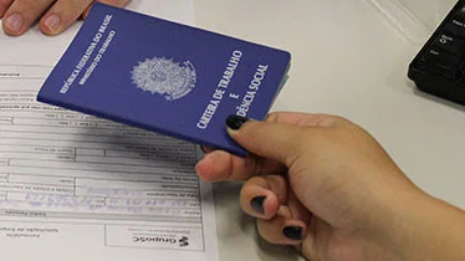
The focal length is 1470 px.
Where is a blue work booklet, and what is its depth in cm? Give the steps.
Pixel: (164, 77)
Opposite edges: (57, 65), (279, 90)
Span in pixels = sqrt((279 - 57)**2 + (90 - 65)**2) = 223 px
True span ~ 12.2 cm
Distance = focal length * true span / span in pixels = 1470 * 12.2 / 223 = 80.4 cm
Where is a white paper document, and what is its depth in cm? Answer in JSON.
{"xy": [8, 157], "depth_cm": 80.5}
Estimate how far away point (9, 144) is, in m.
0.813
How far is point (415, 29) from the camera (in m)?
0.927
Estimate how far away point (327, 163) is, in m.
0.746
